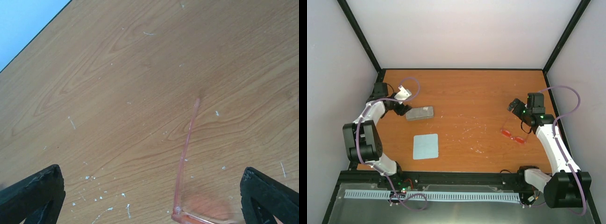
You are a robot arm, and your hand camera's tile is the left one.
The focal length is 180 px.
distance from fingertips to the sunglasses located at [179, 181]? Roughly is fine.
It's 0.17 metres.
